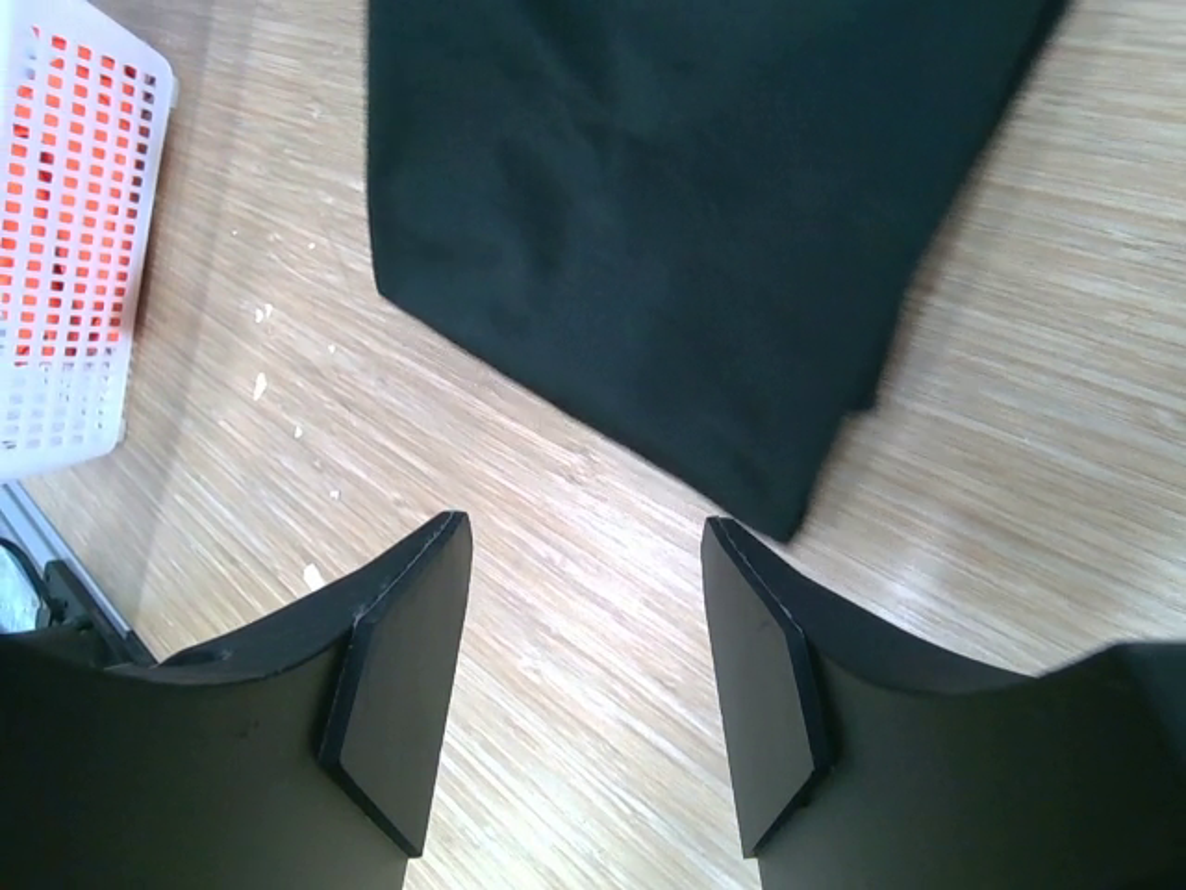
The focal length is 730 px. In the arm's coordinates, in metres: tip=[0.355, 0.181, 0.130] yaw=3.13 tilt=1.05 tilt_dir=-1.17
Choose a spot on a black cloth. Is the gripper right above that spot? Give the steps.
Black cloth: pixel (669, 208)
Spot straight below the gripper: (776, 512)
Error right in the image ~ -0.036 m
Error up in the image ~ 0.108 m
Image right, in the arm's axes = (cos(yaw), sin(yaw)) = (cos(3.13), sin(3.13)) = (-1.000, 0.012)
Image up, in the arm's axes = (-sin(yaw), cos(yaw)) = (-0.012, -1.000)
Move = error right * image right + error up * image up = -0.036 * (-1.000, 0.012) + 0.108 * (-0.012, -1.000) = (0.035, -0.108) m
Target = tip + move = (0.355, 0.181) + (0.035, -0.108) = (0.390, 0.073) m
Length of the move = sqrt(0.035**2 + (-0.108)**2) = 0.114 m
Lined up (within 0.02 m)? 0.114 >= 0.02, so no
